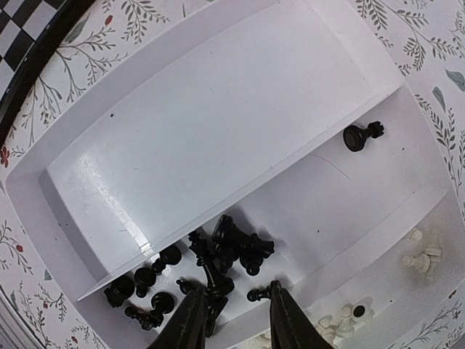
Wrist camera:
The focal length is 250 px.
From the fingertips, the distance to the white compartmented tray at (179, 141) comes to 10.4 centimetres.
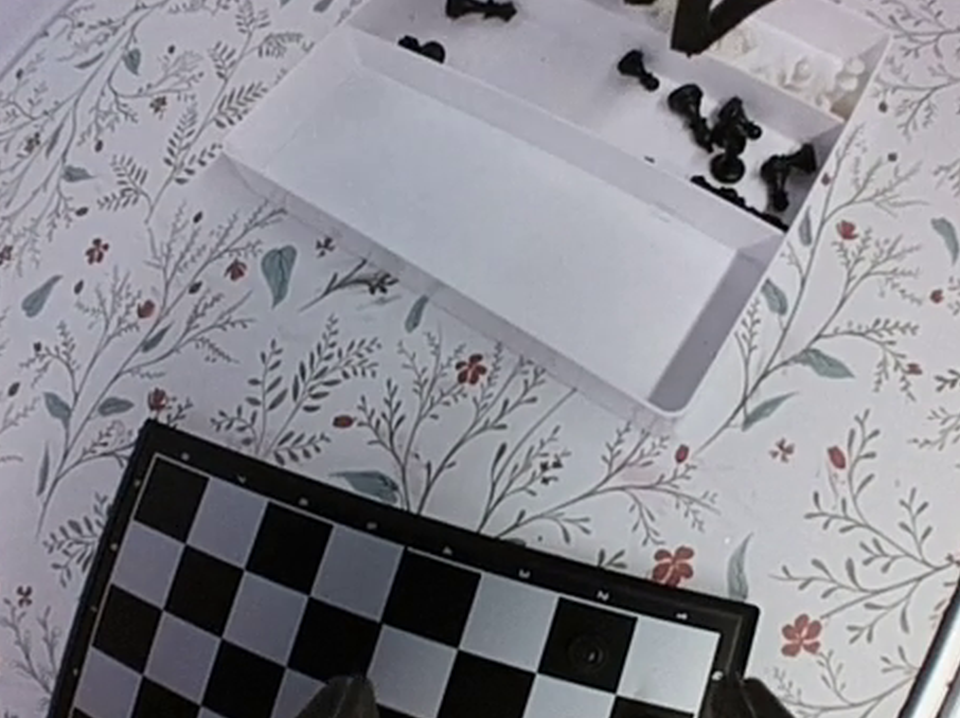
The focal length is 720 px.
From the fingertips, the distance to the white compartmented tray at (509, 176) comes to 29.8 centimetres.
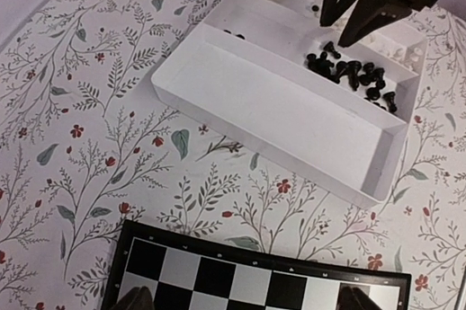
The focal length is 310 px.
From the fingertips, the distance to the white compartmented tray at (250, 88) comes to 27.6 centimetres.
